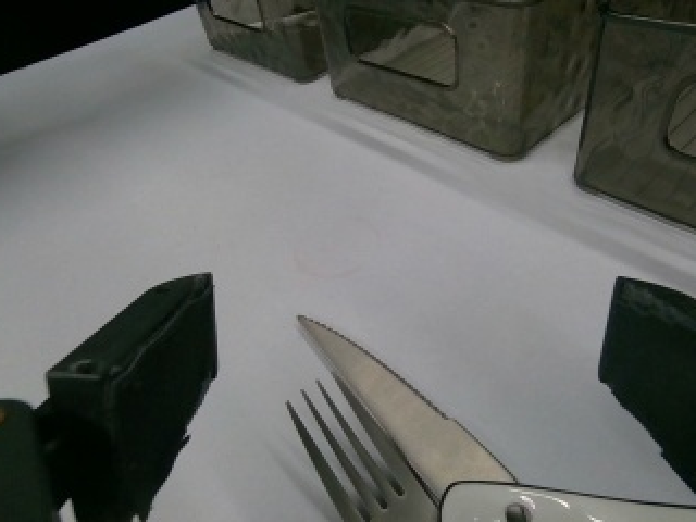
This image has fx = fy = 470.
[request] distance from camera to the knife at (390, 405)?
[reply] 15.6 cm
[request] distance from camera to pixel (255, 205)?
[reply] 25.1 cm
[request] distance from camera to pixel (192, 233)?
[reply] 24.4 cm
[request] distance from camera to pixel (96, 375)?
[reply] 6.1 cm
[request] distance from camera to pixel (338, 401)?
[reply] 16.1 cm
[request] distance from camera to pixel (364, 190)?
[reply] 24.3 cm
